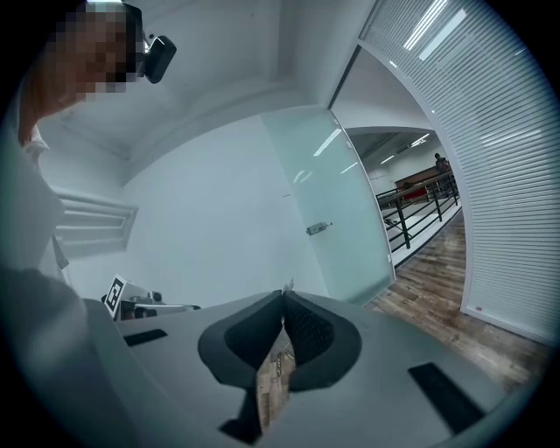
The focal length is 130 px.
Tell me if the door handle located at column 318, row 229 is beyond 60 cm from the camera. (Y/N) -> Y
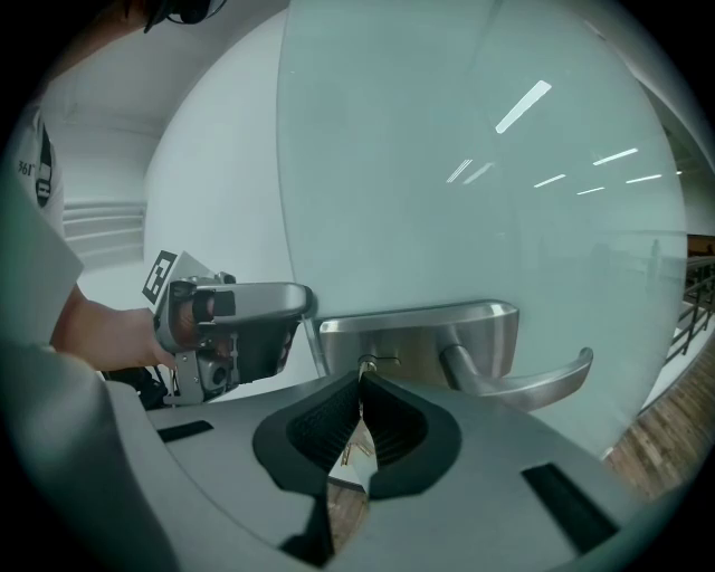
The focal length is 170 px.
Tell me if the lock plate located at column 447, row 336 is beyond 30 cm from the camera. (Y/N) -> N
